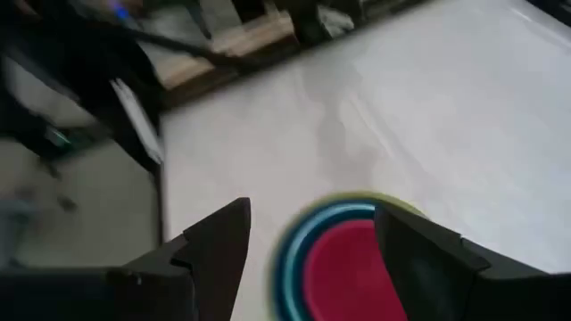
sensor-to-pixel column 491, row 19 distance (millimeters):
522
bowls pixel:
column 347, row 259
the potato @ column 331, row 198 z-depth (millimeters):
No potato in this image
